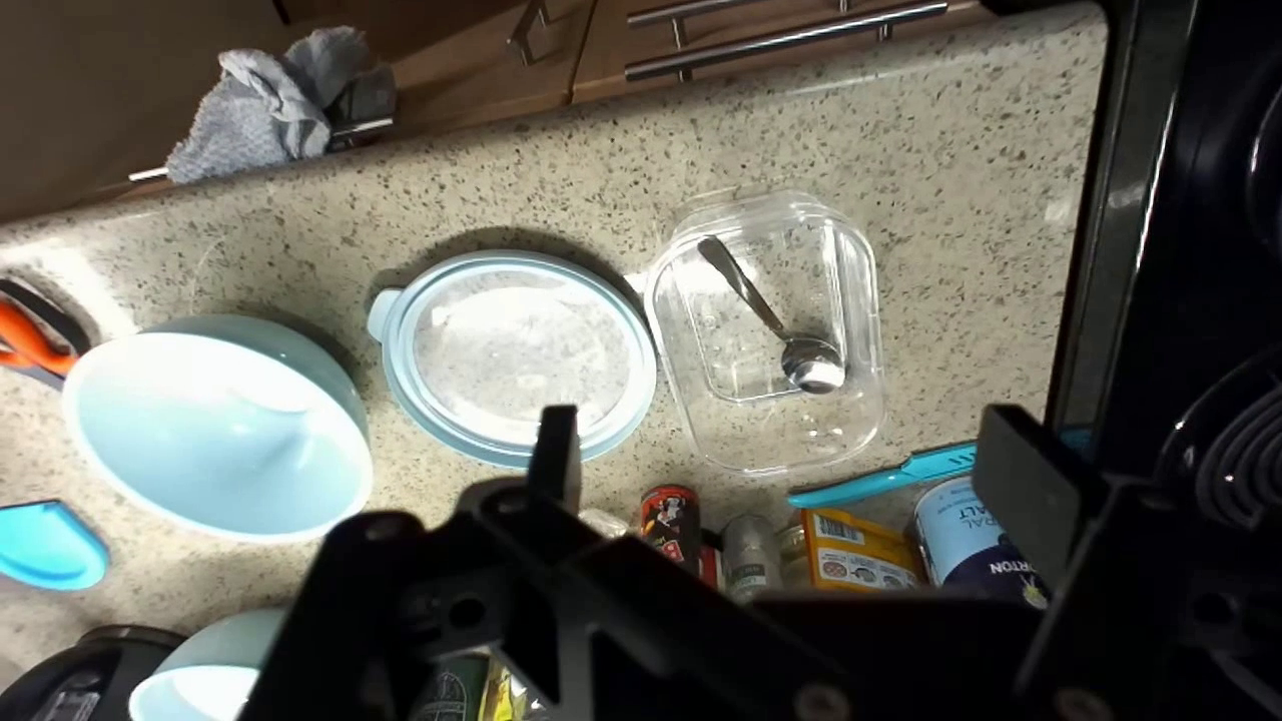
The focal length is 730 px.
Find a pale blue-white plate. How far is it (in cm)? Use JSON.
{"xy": [521, 344], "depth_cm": 50.3}
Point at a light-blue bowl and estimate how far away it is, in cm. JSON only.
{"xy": [221, 432], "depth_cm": 52.0}
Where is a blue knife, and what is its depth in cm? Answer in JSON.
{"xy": [881, 484], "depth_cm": 58.4}
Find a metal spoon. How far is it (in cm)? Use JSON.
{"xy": [746, 285], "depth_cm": 41.4}
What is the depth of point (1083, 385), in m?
0.529
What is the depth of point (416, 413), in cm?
52.6
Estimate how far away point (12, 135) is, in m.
0.636
